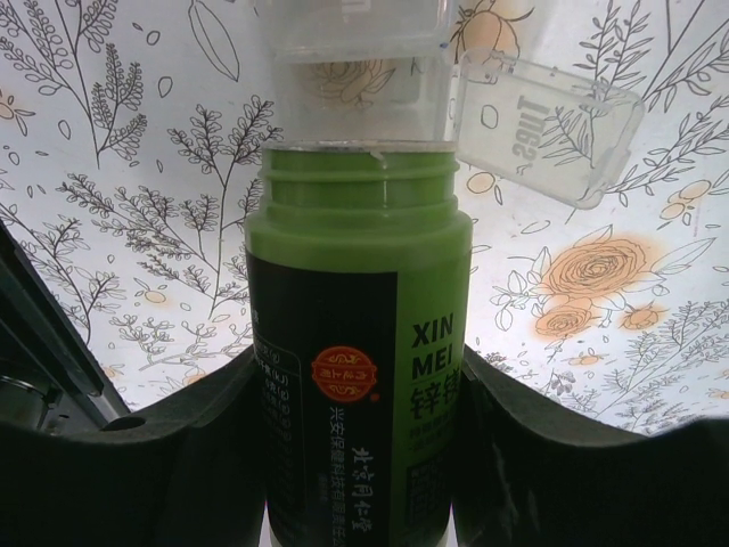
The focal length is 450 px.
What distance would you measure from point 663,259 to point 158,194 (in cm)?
20.0

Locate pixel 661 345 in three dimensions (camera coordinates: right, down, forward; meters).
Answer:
(0.164, 0.037, 0.245)

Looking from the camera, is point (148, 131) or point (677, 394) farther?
point (677, 394)

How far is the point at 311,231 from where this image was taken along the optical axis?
8.0 centimetres

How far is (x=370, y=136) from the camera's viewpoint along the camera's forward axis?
136mm

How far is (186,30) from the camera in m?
0.11

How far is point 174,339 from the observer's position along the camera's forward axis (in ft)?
0.76

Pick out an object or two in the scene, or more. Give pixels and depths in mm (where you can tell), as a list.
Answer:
- green bottle (353, 296): 80 mm
- clear pill organizer (353, 68)

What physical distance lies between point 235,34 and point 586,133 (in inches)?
4.15

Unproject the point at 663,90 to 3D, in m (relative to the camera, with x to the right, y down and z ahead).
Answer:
(0.085, -0.053, 0.126)

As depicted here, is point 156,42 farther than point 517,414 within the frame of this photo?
Yes

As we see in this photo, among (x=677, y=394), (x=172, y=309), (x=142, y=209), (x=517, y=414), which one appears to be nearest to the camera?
(x=517, y=414)

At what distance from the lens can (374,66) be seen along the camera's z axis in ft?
0.39

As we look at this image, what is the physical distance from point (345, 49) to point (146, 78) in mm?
61

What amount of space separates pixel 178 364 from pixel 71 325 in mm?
58

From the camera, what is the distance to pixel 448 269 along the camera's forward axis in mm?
85

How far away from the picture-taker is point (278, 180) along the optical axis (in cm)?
8.1

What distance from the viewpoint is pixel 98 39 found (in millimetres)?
112
